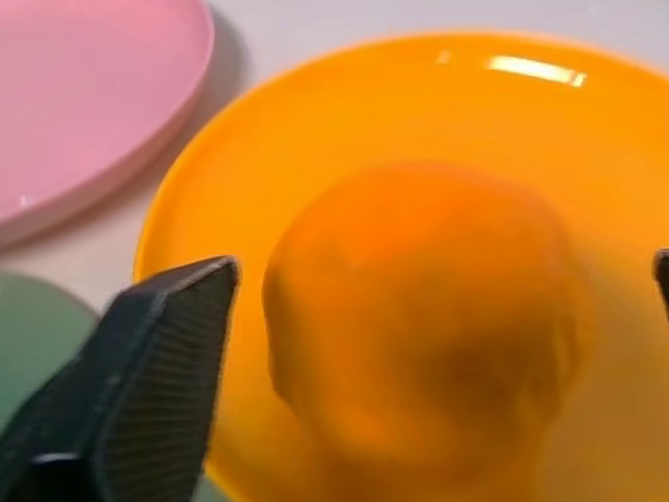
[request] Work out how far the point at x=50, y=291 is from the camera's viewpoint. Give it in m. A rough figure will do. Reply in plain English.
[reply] The range from the camera to the point at x=50, y=291 is 0.18 m.
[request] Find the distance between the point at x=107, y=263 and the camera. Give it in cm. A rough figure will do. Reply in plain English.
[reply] Seen from the camera, the point at x=107, y=263 lies at a depth of 19 cm.
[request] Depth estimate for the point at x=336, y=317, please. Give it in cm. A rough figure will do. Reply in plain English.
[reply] In camera coordinates, the point at x=336, y=317 has a depth of 14 cm.
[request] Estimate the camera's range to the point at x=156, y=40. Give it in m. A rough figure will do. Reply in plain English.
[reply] In camera coordinates, the point at x=156, y=40 has a depth of 0.26 m.
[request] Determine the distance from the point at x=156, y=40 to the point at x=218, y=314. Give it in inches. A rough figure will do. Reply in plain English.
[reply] The distance separating the point at x=156, y=40 and the point at x=218, y=314 is roughly 8 in.
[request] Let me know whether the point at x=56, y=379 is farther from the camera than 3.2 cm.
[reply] yes
